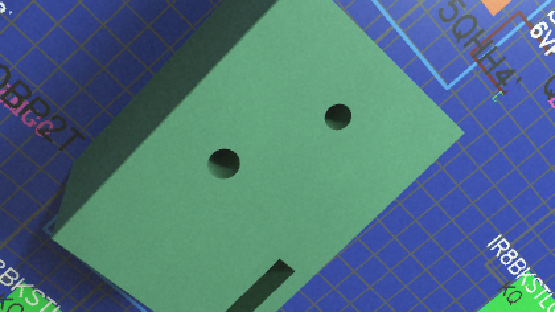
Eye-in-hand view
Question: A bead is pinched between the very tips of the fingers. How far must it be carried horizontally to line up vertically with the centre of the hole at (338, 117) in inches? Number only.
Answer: 2

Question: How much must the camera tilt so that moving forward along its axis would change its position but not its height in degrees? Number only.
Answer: 65

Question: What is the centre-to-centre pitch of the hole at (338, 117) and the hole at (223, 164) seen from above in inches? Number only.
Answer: 2

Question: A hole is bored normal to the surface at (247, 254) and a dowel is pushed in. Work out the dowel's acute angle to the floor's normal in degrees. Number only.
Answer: 0

